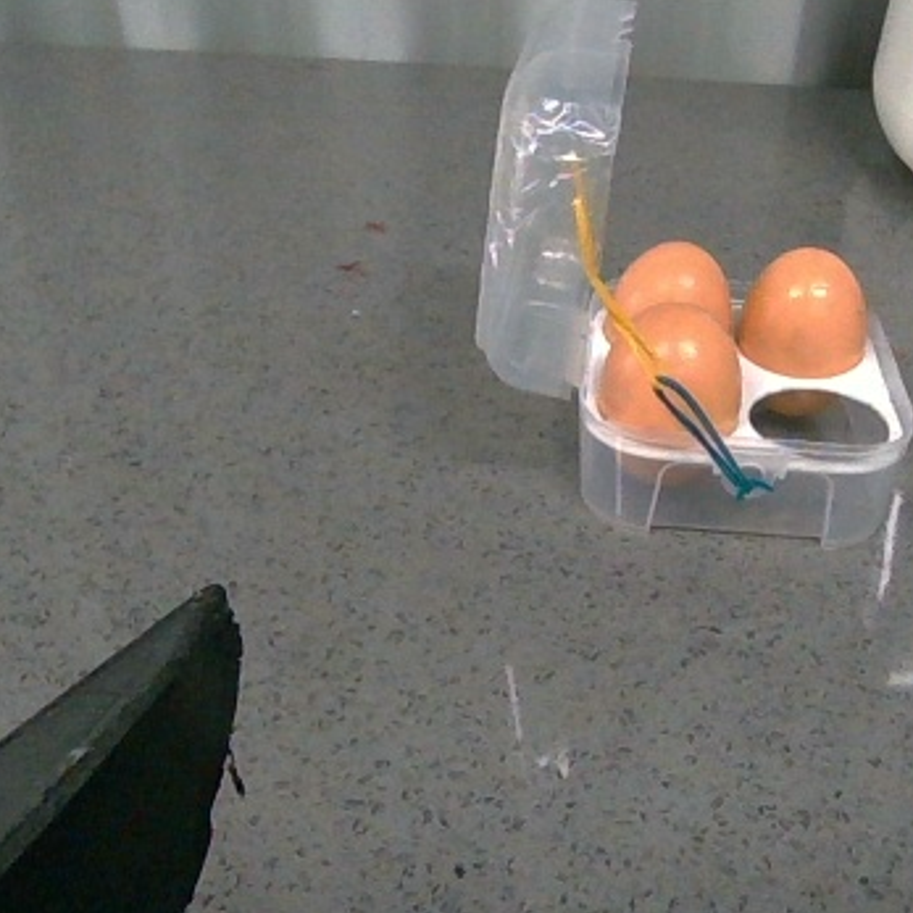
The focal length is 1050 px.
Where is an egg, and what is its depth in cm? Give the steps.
Location: (669, 272)
Edges: (626, 273), (730, 290)
Size in pixels = √((730 - 626)² + (290 - 273)²) = 105 px
Physical size ≈ 3.4 cm
Distance = focal length × physical size / size in pixels = 1050 × 3.4 / 105 = 34.0 cm
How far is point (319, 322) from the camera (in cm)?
41.4
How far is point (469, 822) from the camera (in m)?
0.228
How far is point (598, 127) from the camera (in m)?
0.247
